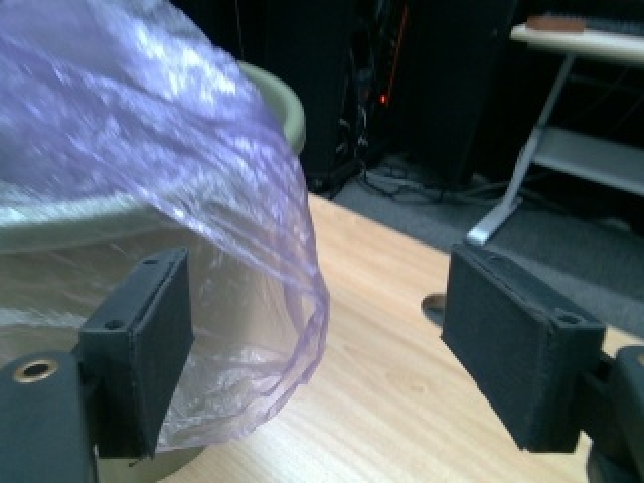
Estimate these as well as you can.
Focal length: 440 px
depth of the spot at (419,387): 0.33 m
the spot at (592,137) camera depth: 1.72 m
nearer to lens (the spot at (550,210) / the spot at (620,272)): the spot at (620,272)
